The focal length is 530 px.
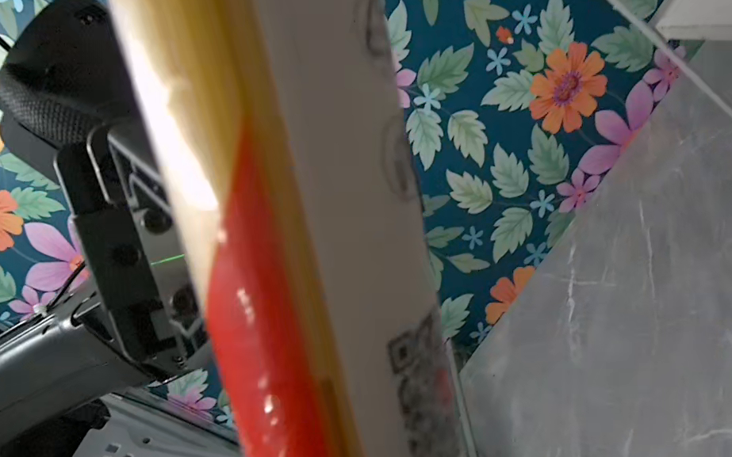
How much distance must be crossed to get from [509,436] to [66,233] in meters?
0.574

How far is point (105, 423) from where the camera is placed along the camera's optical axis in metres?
0.413

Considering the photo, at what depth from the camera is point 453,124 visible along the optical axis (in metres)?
0.660

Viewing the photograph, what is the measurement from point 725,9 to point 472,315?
537mm

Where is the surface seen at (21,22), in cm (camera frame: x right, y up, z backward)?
(-35.9, 20.6, -64.0)

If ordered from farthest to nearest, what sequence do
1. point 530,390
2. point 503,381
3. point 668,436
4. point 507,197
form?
point 507,197
point 503,381
point 530,390
point 668,436

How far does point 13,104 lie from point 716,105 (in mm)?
534

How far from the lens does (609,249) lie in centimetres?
51.0

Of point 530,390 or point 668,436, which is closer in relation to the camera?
point 668,436

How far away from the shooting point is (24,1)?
2.079ft

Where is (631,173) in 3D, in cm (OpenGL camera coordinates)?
(29.1, 5.7, -54.4)

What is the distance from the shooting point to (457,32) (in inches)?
24.58

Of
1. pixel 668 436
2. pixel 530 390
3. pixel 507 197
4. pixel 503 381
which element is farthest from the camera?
pixel 507 197

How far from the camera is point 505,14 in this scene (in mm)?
616

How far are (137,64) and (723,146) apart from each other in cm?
50.6

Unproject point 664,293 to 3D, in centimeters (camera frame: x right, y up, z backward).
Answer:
(25.1, -5.1, -41.3)

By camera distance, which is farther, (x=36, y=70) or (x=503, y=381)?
(x=503, y=381)

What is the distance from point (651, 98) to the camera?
0.636m

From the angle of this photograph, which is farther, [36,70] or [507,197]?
[507,197]

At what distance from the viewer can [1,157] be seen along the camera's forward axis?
68.6 cm

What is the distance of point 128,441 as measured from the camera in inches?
15.97

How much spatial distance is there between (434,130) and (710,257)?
0.358 meters

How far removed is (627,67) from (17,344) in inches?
25.45
